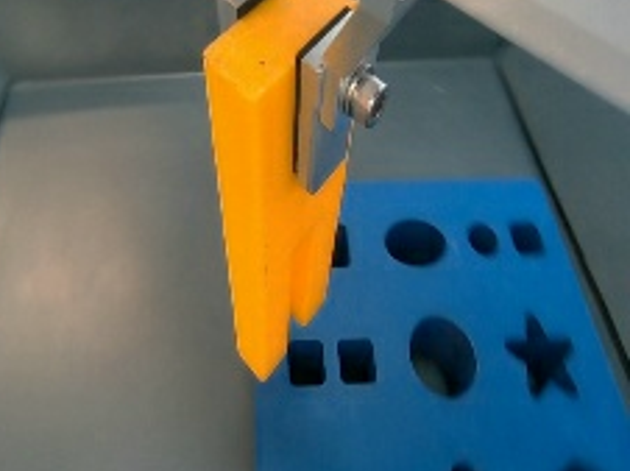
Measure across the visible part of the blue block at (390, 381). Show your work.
Real size ≈ 22.2 cm
Edges: (266, 381), (614, 381)
Size in pixels = 614 - 266 = 348 px
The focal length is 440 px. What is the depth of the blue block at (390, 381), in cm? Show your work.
Depth = focal length · real size / size in pixels = 440 · 22.2 / 348 = 28.1 cm
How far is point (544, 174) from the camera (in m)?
0.414
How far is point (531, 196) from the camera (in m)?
0.339
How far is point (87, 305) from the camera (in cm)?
35.1
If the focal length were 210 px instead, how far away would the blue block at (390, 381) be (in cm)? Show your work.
Depth = focal length · real size / size in pixels = 210 · 22.2 / 348 = 13.4 cm
